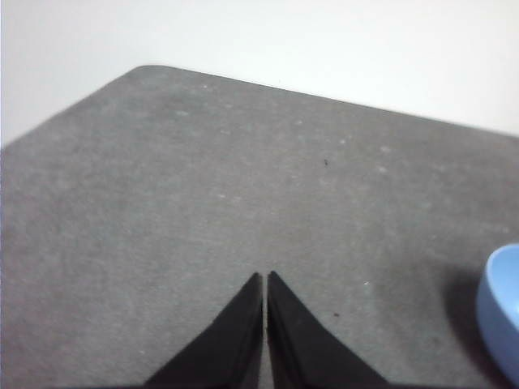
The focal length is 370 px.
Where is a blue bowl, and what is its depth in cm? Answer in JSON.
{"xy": [496, 332], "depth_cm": 23.2}
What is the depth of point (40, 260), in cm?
26.2
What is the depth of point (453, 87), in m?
0.673
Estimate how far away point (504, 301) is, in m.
0.284
